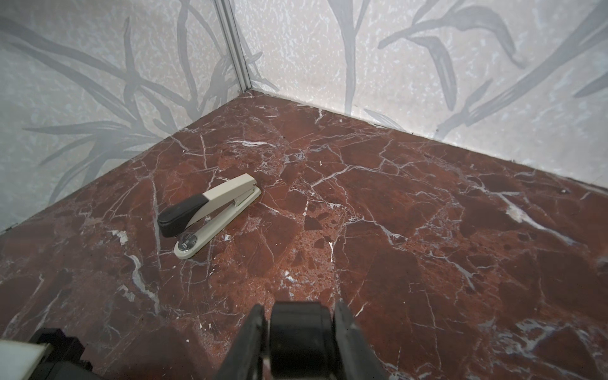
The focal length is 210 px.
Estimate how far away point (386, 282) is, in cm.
24.8
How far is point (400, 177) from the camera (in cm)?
34.9
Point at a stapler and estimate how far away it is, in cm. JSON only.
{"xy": [239, 190], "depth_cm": 33.6}
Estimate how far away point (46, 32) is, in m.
0.41
